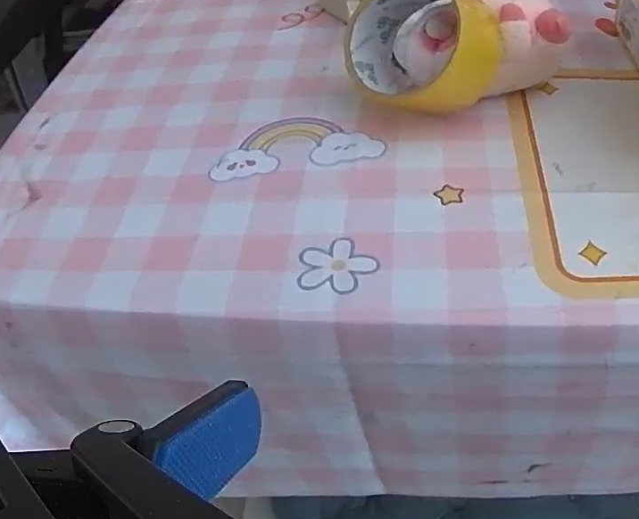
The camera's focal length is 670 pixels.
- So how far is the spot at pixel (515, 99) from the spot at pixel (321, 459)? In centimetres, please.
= 26.7
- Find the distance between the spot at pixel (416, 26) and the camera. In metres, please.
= 0.396
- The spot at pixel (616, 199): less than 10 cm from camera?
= nope
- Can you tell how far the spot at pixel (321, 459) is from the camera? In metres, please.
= 0.412
